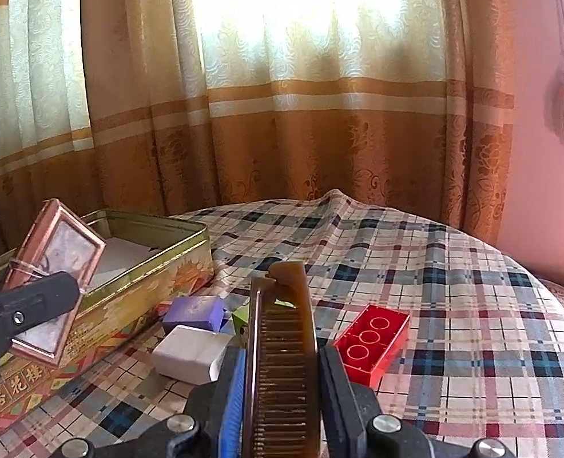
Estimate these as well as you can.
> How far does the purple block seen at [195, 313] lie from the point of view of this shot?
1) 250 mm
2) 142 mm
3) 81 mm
1
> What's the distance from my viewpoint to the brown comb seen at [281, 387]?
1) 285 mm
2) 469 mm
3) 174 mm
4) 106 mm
4
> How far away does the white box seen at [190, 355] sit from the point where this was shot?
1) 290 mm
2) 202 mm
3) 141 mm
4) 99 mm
2
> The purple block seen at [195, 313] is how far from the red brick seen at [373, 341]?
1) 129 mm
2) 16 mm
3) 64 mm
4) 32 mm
1
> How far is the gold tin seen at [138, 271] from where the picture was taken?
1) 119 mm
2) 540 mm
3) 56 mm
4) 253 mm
4
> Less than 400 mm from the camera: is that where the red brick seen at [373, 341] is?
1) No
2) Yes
2
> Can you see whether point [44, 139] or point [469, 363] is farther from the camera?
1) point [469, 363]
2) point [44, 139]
2
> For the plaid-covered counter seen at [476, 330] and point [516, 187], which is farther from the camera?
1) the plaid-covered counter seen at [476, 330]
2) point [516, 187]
2
